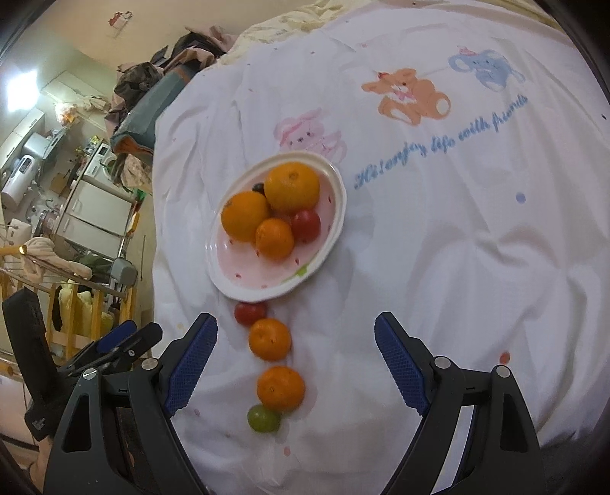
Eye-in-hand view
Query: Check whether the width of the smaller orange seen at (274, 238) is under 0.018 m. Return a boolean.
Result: false
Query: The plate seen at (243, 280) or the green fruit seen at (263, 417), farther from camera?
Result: plate
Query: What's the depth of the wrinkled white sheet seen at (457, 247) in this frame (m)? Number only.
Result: 0.169
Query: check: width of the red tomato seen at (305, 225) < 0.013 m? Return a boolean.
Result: false
